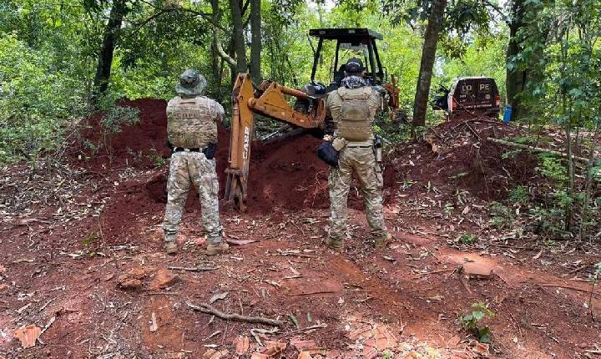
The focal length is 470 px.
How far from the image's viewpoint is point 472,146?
25.5 ft

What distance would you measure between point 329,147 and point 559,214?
3069 millimetres

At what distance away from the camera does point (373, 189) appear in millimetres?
5523

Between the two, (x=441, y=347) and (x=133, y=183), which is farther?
(x=133, y=183)

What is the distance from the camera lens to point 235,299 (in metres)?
4.21

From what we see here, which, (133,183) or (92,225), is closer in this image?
(92,225)

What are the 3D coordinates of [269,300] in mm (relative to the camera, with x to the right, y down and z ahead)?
(-283, 1097, 4215)

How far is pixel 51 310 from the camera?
414 cm

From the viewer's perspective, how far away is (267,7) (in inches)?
581

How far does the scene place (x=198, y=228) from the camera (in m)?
5.92

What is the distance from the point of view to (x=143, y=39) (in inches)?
398

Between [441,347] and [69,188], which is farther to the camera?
[69,188]

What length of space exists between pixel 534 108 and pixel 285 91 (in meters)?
3.30

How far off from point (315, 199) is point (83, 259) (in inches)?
126

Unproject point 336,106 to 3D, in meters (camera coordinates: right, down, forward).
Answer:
(0.43, -0.85, 5.46)

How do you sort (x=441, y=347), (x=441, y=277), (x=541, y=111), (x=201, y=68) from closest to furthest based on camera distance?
(x=441, y=347) → (x=441, y=277) → (x=541, y=111) → (x=201, y=68)

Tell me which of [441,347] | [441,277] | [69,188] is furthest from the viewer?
[69,188]

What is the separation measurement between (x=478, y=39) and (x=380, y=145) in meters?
9.23

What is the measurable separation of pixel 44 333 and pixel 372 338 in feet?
8.81

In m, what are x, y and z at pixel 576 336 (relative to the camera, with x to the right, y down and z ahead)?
(2.26, 1.29, 3.83)

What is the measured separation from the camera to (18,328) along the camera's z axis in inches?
155

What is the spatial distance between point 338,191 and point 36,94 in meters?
6.06

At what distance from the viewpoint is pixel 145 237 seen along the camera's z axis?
5.68m
